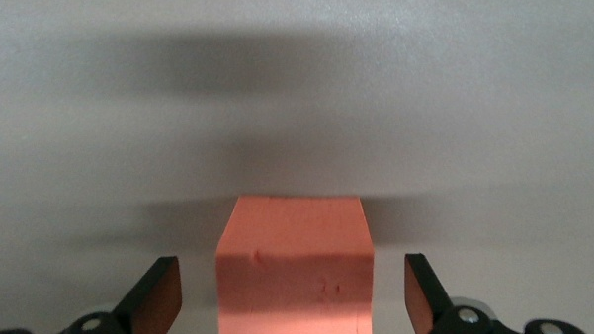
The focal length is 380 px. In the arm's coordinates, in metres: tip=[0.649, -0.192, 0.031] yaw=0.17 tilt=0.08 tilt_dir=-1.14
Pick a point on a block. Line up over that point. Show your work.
Block: pixel (294, 278)
Going straight down, the gripper lands at: (293, 265)
Error right in the image ≈ 0.001 m
Error up in the image ≈ 0.005 m (as if seen from straight overhead; perspective puts the point's pixel below the landing spot)
Image right, in the arm's axes = (cos(yaw), sin(yaw)) = (cos(0.17), sin(0.17)) = (0.986, 0.169)
Image up, in the arm's axes = (-sin(yaw), cos(yaw)) = (-0.169, 0.986)
Move = error right * image right + error up * image up = 0.001 * (0.986, 0.169) + 0.005 * (-0.169, 0.986) = (0.000, 0.005) m
Target = tip + move = (0.649, -0.192) + (0.000, 0.005) = (0.649, -0.187) m
Length of the move = sqrt(0.000^2 + 0.005^2) = 0.005 m
Already lined up (within 0.02 m)? 0.005 < 0.02, so yes
